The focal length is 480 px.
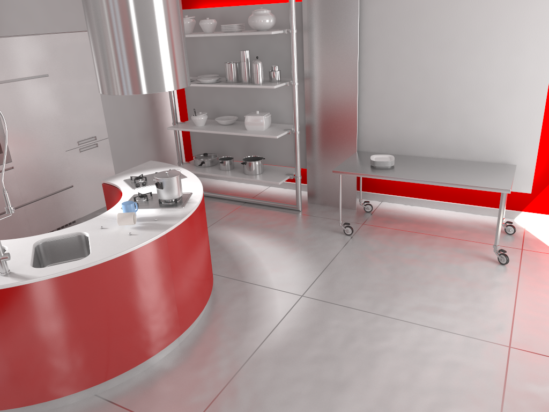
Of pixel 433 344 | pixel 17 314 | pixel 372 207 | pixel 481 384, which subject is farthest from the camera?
pixel 372 207

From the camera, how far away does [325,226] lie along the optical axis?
501cm

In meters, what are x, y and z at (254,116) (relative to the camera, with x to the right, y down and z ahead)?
(-0.21, -0.97, 5.15)

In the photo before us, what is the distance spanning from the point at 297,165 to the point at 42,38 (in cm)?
284

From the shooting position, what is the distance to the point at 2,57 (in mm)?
4319

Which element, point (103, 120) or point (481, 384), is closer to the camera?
point (481, 384)

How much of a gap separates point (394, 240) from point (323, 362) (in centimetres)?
190

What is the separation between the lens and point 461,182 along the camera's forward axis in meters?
4.05

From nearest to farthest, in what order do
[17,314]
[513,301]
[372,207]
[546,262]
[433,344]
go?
1. [17,314]
2. [433,344]
3. [513,301]
4. [546,262]
5. [372,207]

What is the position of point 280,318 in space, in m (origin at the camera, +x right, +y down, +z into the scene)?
(0.05, 0.83, 3.53)

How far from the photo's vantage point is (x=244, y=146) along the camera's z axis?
5877 mm

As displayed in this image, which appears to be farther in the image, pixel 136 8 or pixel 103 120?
pixel 103 120

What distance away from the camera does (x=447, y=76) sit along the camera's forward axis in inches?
177

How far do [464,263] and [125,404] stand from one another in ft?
9.65

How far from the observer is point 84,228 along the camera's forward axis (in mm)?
3056

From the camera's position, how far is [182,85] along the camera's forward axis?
3.28 metres

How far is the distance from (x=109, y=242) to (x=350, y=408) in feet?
5.60

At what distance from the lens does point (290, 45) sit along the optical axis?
5.12 meters

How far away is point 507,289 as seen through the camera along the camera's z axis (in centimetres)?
373

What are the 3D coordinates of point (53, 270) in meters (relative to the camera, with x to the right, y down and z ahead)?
(-1.19, 0.35, 2.55)

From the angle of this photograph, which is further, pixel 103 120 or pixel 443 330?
pixel 103 120

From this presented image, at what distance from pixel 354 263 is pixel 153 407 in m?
2.15

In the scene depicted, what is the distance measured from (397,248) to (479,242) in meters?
0.79
